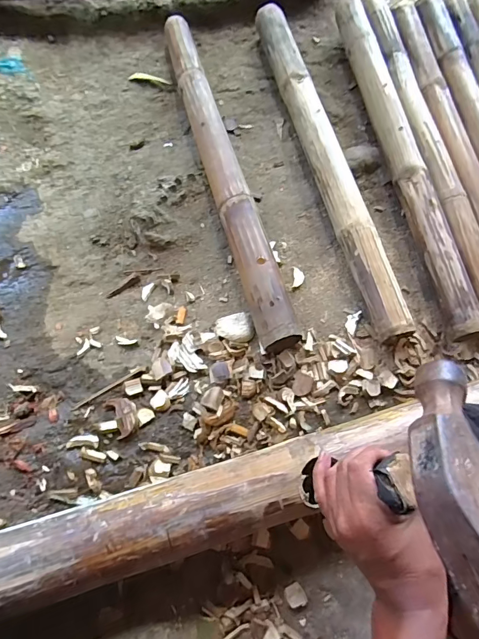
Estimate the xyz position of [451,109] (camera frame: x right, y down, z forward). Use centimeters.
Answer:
(34.8, -34.3, 64.9)

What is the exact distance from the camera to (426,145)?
0.604 metres

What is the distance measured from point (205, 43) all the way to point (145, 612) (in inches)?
35.68

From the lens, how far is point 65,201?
60.8 cm

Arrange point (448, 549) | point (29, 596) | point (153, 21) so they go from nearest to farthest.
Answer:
1. point (448, 549)
2. point (29, 596)
3. point (153, 21)

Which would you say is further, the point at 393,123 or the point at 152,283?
the point at 393,123

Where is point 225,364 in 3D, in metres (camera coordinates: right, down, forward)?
(-0.017, 0.056, 0.493)

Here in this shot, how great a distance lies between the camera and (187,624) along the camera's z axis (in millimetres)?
420

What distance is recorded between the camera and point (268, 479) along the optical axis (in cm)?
38.8

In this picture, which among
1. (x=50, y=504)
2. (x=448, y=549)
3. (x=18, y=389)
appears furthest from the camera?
(x=18, y=389)

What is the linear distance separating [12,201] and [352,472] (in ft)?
1.981

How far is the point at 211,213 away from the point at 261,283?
171 mm

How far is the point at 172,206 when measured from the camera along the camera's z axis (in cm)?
58.3

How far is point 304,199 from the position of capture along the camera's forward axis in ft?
2.047

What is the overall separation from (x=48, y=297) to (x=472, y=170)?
0.654 metres

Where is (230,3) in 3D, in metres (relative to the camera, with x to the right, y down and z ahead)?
(-0.018, -0.648, 0.814)

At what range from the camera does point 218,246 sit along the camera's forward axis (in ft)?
1.898

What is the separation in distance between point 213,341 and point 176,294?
9.4 centimetres

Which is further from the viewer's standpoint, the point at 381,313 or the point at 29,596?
the point at 381,313

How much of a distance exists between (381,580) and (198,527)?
162 mm

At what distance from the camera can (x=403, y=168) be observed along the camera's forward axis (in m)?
0.578

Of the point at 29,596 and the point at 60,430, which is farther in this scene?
the point at 60,430

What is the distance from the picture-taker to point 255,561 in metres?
0.438
